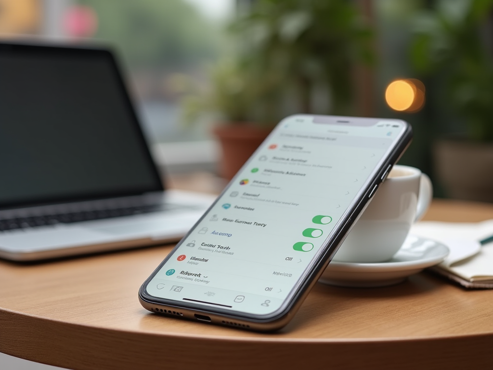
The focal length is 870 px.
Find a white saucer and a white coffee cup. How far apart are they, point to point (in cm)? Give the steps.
White saucer: at (389, 269), depth ≈ 66.3 cm
White coffee cup: at (388, 217), depth ≈ 68.4 cm
Difference across the image ≈ 3.9 cm
Depth difference = 68.4 - 66.3 = 2.1 cm
Total distance = √(difference across the image² + depth difference²) = √(3.9² + 2.1²) = 4.4 cm
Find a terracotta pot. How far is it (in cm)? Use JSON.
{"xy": [238, 145], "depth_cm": 130.7}
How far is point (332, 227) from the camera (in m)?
0.637
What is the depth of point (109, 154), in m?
1.032
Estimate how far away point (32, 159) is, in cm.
96.2
